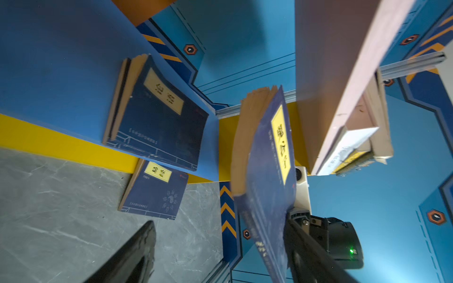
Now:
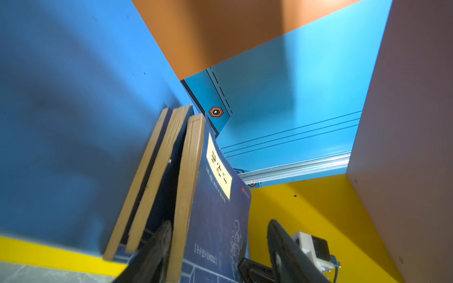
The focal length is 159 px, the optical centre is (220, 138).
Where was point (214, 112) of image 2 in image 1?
[189, 50]
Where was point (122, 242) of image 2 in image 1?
[110, 137]
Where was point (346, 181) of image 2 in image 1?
[295, 107]
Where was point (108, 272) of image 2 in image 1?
[118, 169]
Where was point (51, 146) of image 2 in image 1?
[59, 92]
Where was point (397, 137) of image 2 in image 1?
[303, 70]
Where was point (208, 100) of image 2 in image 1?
[180, 38]
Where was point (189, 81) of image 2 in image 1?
[156, 18]
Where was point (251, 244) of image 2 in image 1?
[221, 157]
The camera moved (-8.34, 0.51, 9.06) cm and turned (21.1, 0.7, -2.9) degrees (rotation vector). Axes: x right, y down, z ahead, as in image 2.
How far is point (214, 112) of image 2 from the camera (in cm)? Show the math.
Same point in image 1: (189, 50)
Lens distortion: small, but non-square pixels can throw off triangulation
Depth ≈ 49.9 cm
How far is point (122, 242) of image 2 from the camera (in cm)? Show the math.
Same point in image 1: (110, 137)
Lens distortion: small, but non-square pixels can throw off triangulation
Depth ≈ 9.6 cm
